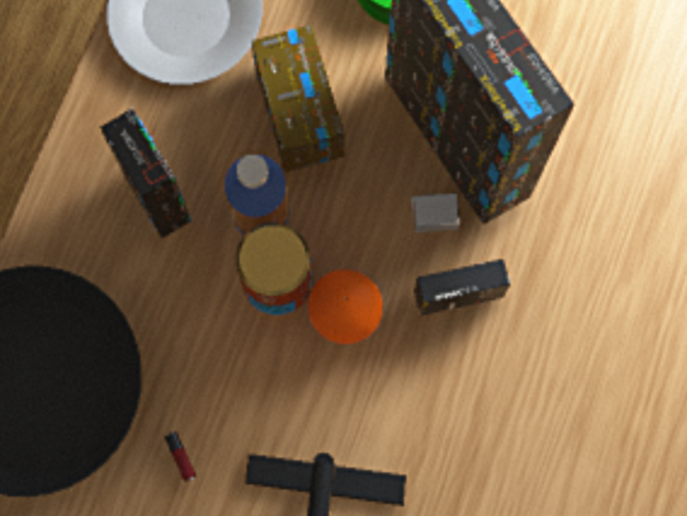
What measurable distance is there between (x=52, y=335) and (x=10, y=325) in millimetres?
47

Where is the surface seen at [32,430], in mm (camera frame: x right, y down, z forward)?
(-326, 182, 1492)

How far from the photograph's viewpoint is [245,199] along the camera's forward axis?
1422 millimetres

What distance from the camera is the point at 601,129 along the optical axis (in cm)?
157.4

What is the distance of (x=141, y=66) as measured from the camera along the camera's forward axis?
5.150 ft

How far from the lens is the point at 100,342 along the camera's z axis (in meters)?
1.514

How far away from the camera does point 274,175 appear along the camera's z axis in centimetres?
142.4

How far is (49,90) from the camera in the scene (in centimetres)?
240.2

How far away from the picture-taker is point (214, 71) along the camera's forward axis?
1.569m

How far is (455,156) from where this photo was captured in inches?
58.69

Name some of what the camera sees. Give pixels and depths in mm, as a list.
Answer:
- box (470, 78): 1284 mm
- bottle (257, 192): 1413 mm
- block (434, 211): 1524 mm

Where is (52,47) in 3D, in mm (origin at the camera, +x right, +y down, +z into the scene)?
(-502, -363, 2420)
